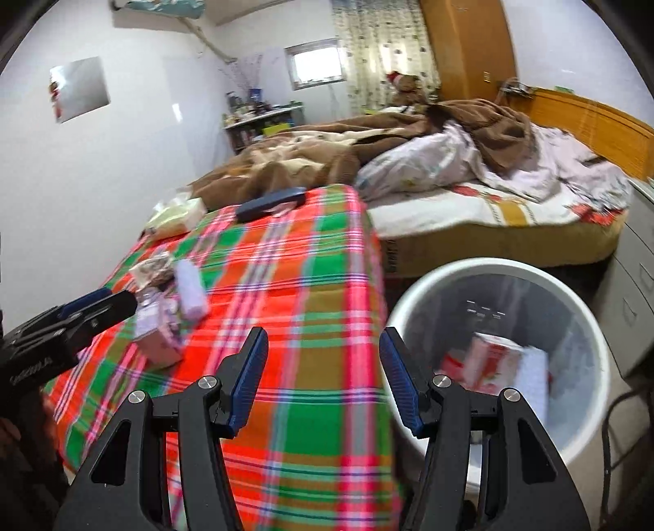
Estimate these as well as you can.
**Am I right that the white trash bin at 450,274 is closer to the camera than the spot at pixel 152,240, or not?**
yes

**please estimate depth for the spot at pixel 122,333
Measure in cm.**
28.5cm

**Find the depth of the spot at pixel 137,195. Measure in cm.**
120.1cm

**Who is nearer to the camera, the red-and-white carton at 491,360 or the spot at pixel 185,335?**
the red-and-white carton at 491,360

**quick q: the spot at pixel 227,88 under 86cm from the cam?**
no

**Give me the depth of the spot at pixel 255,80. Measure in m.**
2.068m

